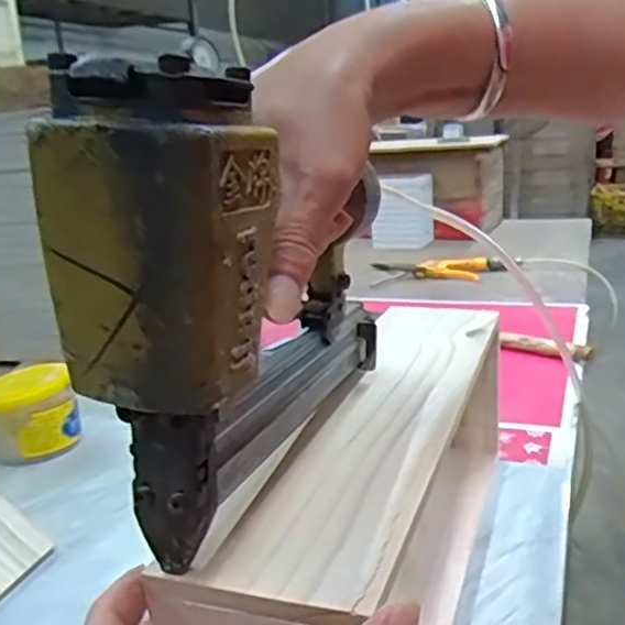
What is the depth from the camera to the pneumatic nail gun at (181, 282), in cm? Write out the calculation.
Edge pixels: (57, 53), (184, 573)
Actual size parallel to the image plane ≈ 22.9 cm
Size in the image = √((184 − 57)² + (573 − 53)²) = 535 px
Focal length ≈ 690 px
Distance from the camera = focal length × actual size / size in the image = 690 × 22.9 / 535 = 29.5 cm
